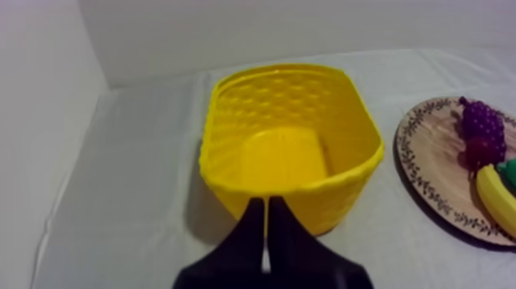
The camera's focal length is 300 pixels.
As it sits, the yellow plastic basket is 5 in tall.
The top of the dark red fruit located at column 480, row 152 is 2 in above the table.
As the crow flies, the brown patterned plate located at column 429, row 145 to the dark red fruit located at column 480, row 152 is 3 in.
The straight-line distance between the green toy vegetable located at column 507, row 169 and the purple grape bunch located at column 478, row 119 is 4 in.
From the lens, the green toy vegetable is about 13 in away.
